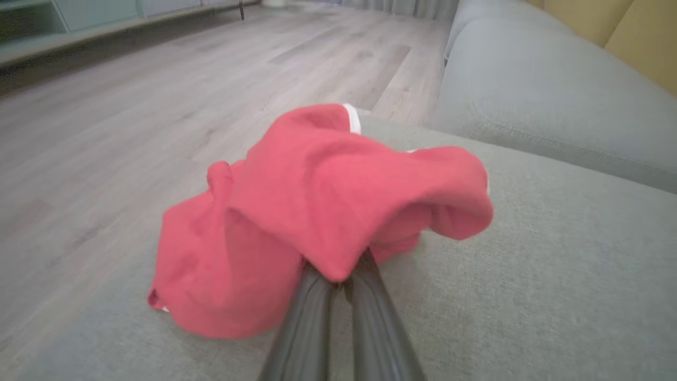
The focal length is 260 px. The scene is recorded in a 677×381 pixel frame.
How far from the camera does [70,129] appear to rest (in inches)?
36.25

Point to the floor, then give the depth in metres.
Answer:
(132, 105), 1.069 metres

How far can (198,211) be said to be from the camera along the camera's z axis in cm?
18.5

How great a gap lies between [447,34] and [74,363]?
3.08m

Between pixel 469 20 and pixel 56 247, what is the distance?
175.3 cm

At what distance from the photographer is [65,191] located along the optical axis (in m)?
0.71

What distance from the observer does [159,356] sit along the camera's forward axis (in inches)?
5.26

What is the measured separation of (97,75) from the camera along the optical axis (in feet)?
4.14

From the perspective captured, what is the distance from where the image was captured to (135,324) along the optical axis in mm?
148

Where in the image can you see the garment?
(318,212)

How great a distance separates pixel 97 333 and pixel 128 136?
1036mm

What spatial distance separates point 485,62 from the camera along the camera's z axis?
2.052ft

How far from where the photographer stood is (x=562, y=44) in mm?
745

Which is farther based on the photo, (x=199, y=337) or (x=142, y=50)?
(x=142, y=50)

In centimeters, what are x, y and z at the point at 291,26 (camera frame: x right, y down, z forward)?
(-40.9, -152.4, 219.8)

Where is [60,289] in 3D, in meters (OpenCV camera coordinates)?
(-0.593, 0.188, 0.518)

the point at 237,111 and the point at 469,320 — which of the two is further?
the point at 237,111

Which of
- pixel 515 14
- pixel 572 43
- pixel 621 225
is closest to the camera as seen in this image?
pixel 621 225

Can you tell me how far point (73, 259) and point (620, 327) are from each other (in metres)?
0.89
